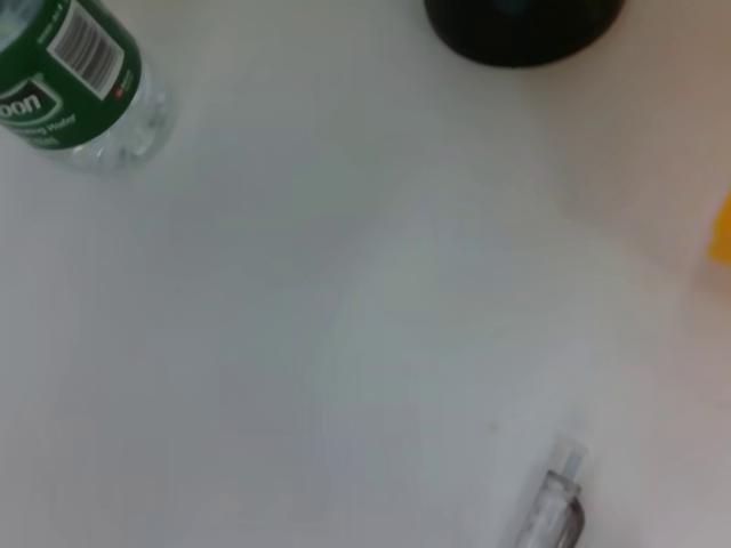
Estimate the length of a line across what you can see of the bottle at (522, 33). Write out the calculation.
Actual size ≈ 6.1 cm
Edge pixels: (438, 33), (602, 33)
Size in the image = 602 - 438 = 164 px
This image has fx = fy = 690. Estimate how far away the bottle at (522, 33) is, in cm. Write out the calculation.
Depth = focal length × actual size / size in the image = 690 × 6.1 / 164 = 25.7 cm
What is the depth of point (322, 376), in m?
0.243
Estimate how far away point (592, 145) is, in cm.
24.8
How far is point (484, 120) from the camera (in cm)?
26.1
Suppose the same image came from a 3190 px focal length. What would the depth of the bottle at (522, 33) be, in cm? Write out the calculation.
Depth = focal length × actual size / size in the image = 3190 × 6.1 / 164 = 118.7 cm
